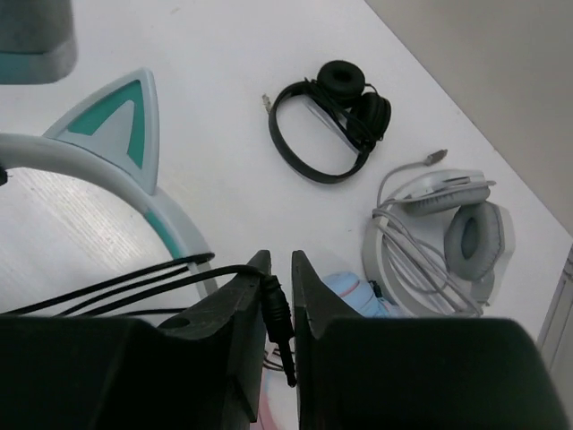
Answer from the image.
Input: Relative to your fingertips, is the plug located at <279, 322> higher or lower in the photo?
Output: Lower.
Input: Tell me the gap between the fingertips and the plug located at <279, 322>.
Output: 3.8 cm.
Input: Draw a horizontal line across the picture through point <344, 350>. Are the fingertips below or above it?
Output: Above.
